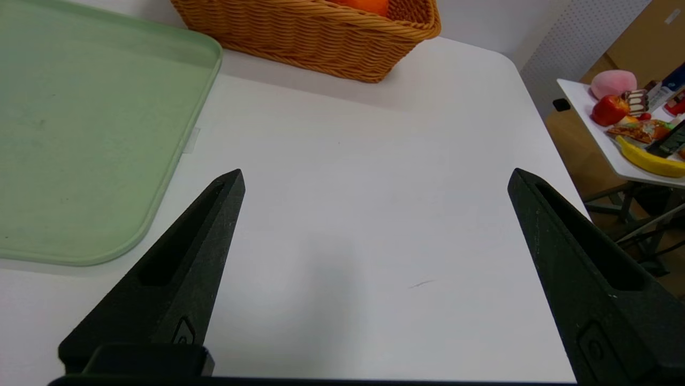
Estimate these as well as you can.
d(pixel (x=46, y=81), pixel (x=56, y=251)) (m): 0.172
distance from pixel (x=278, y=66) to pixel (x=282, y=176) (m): 0.163
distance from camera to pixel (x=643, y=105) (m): 1.001
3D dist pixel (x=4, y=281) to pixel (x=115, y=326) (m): 0.200
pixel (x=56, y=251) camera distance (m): 0.215
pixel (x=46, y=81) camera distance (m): 0.295
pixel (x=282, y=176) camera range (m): 0.298
